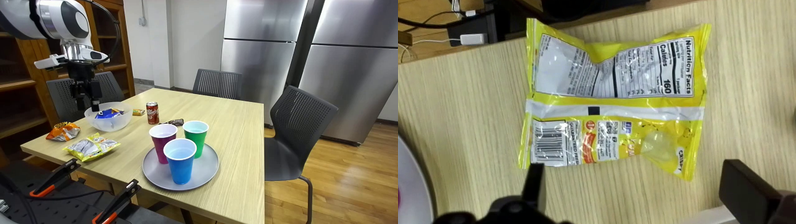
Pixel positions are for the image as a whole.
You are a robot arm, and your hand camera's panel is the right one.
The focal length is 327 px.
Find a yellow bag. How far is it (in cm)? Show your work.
Pixel: (616, 109)
Endpoints: (529, 91), (705, 103)
Apparent size = √((705 - 529)² + (103 - 91)²) = 176 px
Real size ≈ 14.7 cm
Distance = focal length × real size / apparent size = 327 × 14.7 / 176 = 27.3 cm
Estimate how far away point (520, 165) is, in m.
0.307
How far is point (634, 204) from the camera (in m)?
0.316
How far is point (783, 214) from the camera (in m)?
0.107
